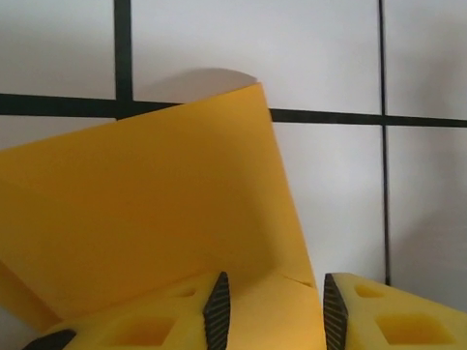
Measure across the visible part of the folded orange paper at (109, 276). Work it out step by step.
True size: about 7.2 cm
Endpoints: (1, 304), (300, 228)
Apparent size = sqrt((300 - 1)^2 + (304 - 228)^2) = 309 px
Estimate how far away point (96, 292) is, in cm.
7.3
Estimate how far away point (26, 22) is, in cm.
7.2
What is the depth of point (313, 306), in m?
0.11
